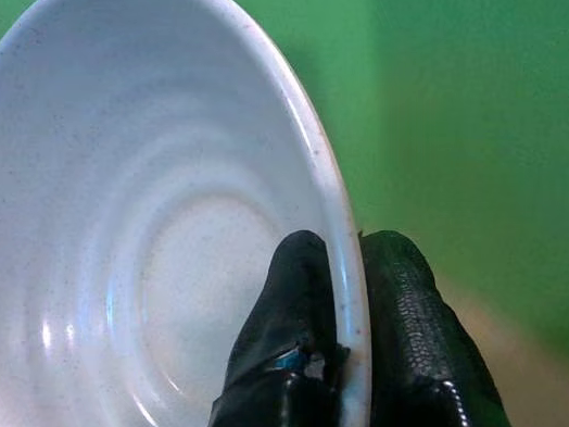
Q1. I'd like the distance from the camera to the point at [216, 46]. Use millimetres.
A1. 100 mm

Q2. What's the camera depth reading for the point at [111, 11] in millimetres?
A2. 113 mm

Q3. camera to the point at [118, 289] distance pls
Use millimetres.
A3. 148 mm

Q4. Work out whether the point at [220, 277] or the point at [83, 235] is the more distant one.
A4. the point at [83, 235]

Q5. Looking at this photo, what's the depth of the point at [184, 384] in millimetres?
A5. 134 mm

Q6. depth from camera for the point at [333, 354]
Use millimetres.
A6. 63 mm

